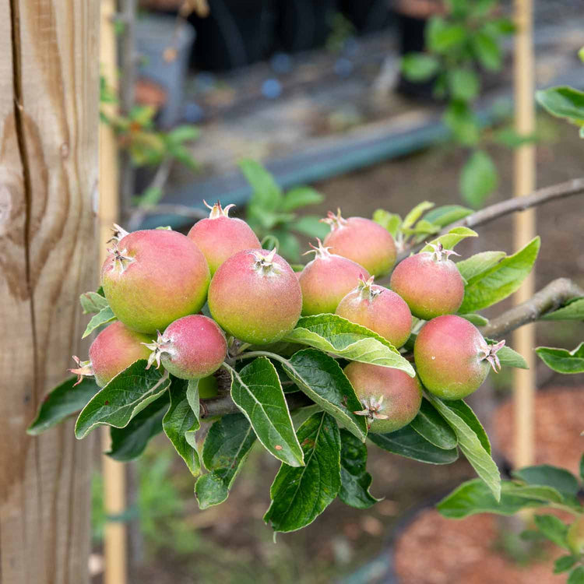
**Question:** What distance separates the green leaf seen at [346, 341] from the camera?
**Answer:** 42.3 cm

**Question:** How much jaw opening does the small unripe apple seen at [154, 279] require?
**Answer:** 4.0 cm

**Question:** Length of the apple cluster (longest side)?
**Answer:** 15.3 cm

